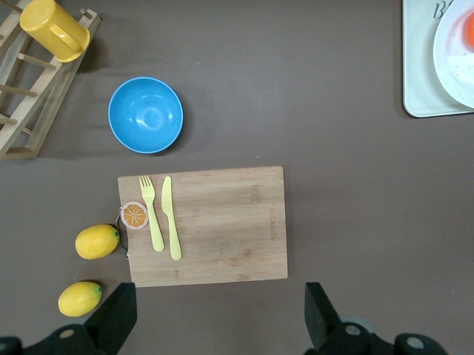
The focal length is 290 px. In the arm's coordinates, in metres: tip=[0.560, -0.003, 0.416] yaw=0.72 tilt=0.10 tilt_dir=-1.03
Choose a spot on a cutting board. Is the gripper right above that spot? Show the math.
Cutting board: at (229, 210)
Spot straight below the gripper: (237, 174)
Offset right in the image ≈ -0.016 m
Offset up in the image ≈ -0.073 m
Image right, in the arm's axes = (cos(yaw), sin(yaw)) = (cos(0.72), sin(0.72)) = (0.752, 0.659)
Image up, in the arm's axes = (-sin(yaw), cos(yaw)) = (-0.659, 0.752)
Move = offset right × image right + offset up × image up = -0.016 × (0.752, 0.659) + (-0.073) × (-0.659, 0.752) = (0.036, -0.065) m
Goal = tip + move = (0.560, -0.003) + (0.036, -0.065) = (0.596, -0.068) m
Distance to move = √(0.036² + (-0.065)²) = 0.074 m
Lined up (within 0.02 m)? 0.074 ≥ 0.02, so no
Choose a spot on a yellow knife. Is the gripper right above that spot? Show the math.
Yellow knife: at (167, 200)
Spot straight below the gripper: (237, 174)
Offset right in the image ≈ -0.141 m
Offset up in the image ≈ -0.049 m
Image right, in the arm's axes = (cos(yaw), sin(yaw)) = (cos(0.72), sin(0.72)) = (0.752, 0.659)
Image up, in the arm's axes = (-sin(yaw), cos(yaw)) = (-0.659, 0.752)
Move = offset right × image right + offset up × image up = -0.141 × (0.752, 0.659) + (-0.049) × (-0.659, 0.752) = (-0.074, -0.130) m
Goal = tip + move = (0.560, -0.003) + (-0.074, -0.130) = (0.486, -0.133) m
Distance to move = √((-0.074)² + (-0.130)²) = 0.150 m
Lined up (within 0.02 m)? 0.150 ≥ 0.02, so no
